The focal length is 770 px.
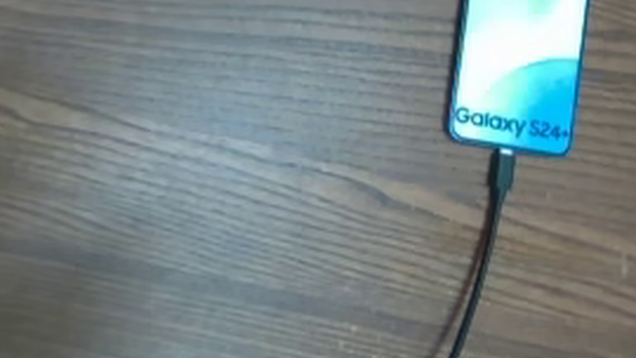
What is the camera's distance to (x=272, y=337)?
40.9cm

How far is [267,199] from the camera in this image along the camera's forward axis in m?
0.409

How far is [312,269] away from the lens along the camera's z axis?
0.416 meters

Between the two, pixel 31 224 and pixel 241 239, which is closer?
pixel 31 224

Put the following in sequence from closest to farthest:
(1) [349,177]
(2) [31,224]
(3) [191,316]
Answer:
(2) [31,224], (3) [191,316], (1) [349,177]

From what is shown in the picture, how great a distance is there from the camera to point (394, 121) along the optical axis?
1.414 ft

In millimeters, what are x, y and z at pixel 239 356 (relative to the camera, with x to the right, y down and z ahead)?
(-43, 94, 403)

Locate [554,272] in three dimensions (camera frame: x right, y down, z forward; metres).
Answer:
(0.134, 0.054, 0.460)

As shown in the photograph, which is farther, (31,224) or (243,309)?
(243,309)

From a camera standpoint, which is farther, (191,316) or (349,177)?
(349,177)

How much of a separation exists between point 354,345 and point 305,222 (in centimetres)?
7.3

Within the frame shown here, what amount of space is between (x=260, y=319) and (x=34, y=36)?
187 millimetres

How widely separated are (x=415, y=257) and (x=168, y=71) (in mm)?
170

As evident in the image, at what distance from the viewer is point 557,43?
452 millimetres

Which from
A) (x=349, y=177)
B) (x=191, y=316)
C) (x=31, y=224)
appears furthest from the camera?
(x=349, y=177)

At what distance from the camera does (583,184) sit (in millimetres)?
467

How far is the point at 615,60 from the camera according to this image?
475 millimetres

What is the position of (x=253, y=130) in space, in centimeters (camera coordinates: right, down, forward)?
(-3.6, -2.6, 40.7)

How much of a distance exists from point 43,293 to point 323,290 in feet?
0.484

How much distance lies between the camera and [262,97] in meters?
0.408

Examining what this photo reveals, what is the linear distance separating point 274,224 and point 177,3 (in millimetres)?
127

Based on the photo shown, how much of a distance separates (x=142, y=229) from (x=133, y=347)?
0.061m

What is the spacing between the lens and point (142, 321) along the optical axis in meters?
0.388
